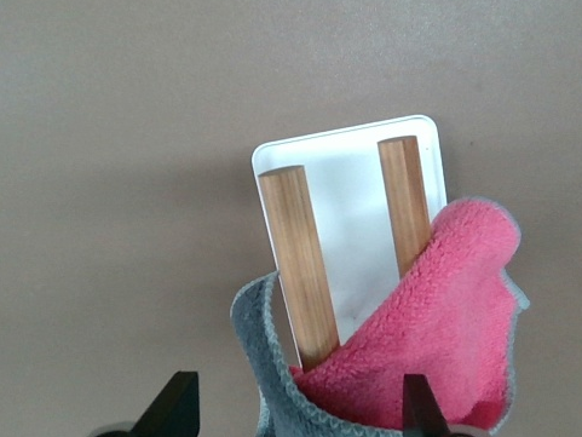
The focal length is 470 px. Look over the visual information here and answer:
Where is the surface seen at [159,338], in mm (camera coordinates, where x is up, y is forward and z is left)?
(-78, 313, 85)

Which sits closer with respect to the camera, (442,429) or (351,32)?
(442,429)

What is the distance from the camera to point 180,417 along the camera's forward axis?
0.464 ft

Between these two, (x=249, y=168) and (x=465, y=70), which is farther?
(x=249, y=168)

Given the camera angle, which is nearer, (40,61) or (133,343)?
(40,61)

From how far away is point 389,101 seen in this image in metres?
0.258

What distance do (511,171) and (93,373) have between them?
297 mm

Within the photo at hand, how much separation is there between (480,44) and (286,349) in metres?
0.191

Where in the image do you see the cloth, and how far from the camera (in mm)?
(448, 308), 164 mm

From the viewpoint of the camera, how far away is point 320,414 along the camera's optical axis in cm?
15.3

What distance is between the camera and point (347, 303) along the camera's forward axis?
0.951 ft

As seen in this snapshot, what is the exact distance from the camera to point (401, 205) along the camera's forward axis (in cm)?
17.1

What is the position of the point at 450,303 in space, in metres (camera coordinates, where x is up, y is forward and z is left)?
(-0.030, 0.164, -0.057)

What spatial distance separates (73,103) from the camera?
0.909ft

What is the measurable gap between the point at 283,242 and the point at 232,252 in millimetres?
147

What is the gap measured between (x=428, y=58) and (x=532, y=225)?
11.6 cm

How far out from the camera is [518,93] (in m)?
0.249

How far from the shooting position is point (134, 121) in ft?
0.906
